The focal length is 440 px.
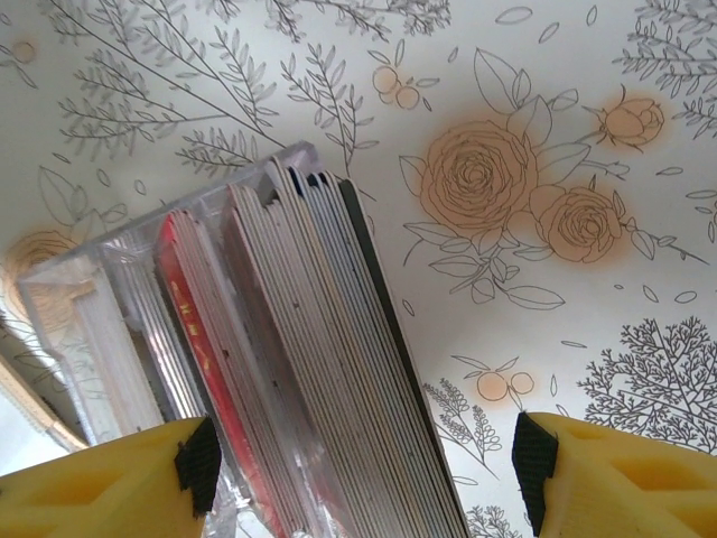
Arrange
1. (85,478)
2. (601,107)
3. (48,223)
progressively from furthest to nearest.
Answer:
(48,223) > (601,107) > (85,478)

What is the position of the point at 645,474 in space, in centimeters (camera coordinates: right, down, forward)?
(4.7, 3.4, 7.1)

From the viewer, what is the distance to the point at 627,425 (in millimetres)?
160

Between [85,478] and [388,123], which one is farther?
[388,123]

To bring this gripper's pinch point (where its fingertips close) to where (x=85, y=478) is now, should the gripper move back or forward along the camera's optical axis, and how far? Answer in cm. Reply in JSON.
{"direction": "back", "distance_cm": 2.3}

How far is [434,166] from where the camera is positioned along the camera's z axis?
0.159m

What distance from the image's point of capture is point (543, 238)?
6.21 inches

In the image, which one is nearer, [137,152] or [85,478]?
[85,478]

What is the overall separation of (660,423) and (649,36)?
5.43 inches

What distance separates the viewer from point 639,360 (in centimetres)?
15.8

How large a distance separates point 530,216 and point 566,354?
0.172ft

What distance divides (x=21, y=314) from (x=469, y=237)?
18.2 centimetres

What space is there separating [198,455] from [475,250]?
11.4 cm

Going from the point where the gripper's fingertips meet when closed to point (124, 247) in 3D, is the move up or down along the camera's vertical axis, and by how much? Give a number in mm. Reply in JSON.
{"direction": "up", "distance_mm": 42}

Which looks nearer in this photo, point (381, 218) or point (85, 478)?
point (85, 478)

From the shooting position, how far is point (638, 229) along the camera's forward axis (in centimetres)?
15.5

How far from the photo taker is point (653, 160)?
153 millimetres

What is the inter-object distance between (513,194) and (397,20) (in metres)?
0.075

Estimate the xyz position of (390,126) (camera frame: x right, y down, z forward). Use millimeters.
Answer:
(10, -52, 159)

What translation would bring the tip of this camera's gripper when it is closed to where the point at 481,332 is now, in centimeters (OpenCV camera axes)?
(4.3, -1.2, 6.9)

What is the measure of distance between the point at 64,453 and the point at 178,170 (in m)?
0.127

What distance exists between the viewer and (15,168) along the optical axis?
173 millimetres

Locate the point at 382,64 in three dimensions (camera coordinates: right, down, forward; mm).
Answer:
(8, -74, 158)

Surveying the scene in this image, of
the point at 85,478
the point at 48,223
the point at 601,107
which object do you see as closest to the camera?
the point at 85,478

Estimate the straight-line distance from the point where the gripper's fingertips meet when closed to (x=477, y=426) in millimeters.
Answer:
87

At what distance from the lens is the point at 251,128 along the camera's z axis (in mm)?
164

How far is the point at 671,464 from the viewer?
6.9 cm
